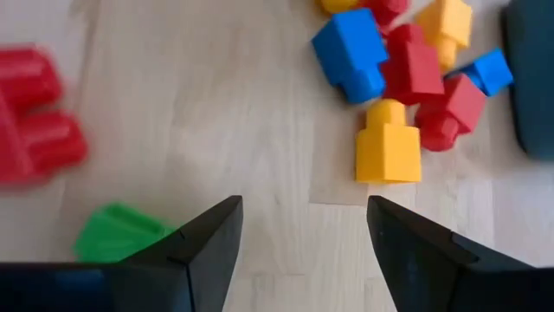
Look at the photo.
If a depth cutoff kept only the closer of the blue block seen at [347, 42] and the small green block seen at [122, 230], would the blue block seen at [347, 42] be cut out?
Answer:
Yes.
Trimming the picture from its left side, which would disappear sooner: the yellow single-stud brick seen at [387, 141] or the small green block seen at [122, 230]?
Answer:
The small green block.
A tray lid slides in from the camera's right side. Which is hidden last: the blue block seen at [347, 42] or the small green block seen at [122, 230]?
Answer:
The small green block.
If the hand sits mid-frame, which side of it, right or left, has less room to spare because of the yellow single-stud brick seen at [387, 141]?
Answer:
Right.
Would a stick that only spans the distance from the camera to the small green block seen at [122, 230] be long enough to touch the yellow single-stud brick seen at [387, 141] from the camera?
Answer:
No.
